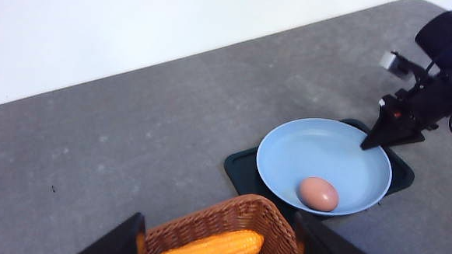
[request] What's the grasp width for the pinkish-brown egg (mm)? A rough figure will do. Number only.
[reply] 54
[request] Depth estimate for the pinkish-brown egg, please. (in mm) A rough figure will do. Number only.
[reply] 510
